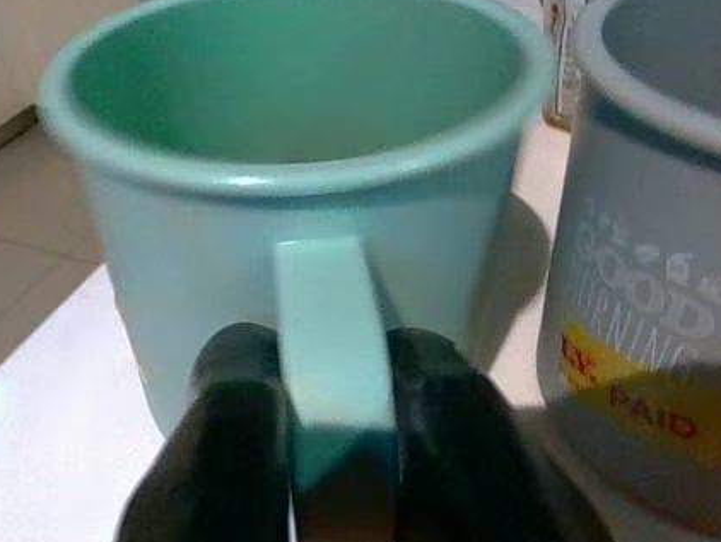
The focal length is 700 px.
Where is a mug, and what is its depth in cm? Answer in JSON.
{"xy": [270, 183], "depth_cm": 9.0}
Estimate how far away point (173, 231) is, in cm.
10.3
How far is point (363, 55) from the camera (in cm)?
15.9
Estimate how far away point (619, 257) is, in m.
0.108
